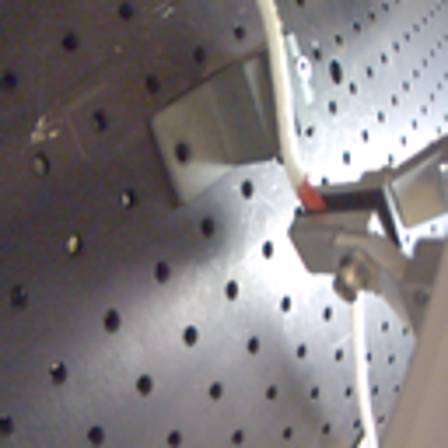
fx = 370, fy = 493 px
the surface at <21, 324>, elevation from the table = 0 mm
